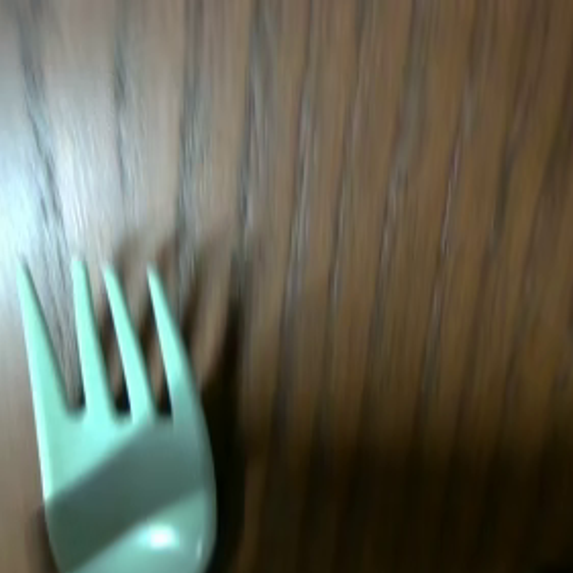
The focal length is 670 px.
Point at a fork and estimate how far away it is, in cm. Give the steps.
Location: (129, 490)
Endpoints: (45, 505), (214, 486)
Span in the image = √((214 - 45)² + (505 - 486)²) = 170 px
Physical span ≈ 2.6 cm
Depth = focal length × physical span / span in the image = 670 × 2.6 / 170 = 10.2 cm
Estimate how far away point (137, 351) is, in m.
0.09
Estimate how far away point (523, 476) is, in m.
0.09
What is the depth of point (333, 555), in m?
0.10
